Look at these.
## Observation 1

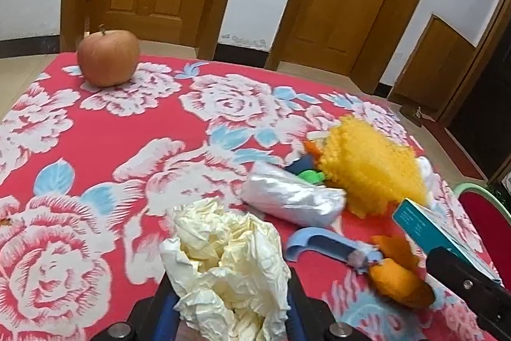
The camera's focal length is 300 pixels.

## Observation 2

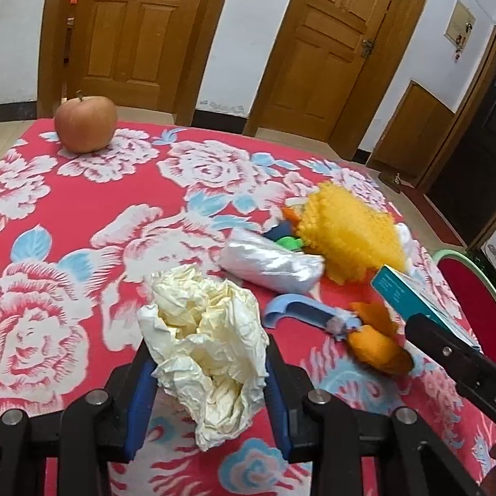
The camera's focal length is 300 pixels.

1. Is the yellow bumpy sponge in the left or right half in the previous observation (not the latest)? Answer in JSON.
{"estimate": "right"}
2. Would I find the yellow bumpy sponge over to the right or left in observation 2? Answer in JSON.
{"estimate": "right"}
